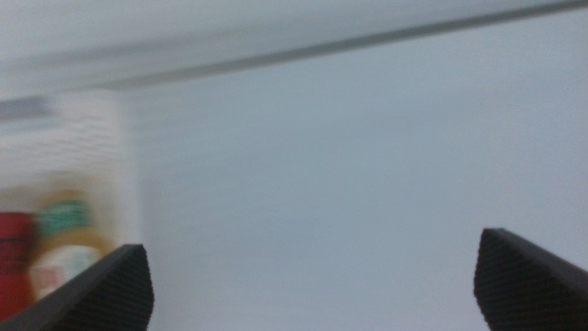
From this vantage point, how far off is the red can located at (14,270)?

0.353 m.

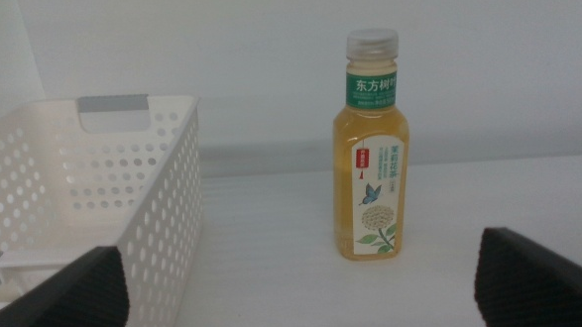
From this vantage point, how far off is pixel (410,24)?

0.563 m.

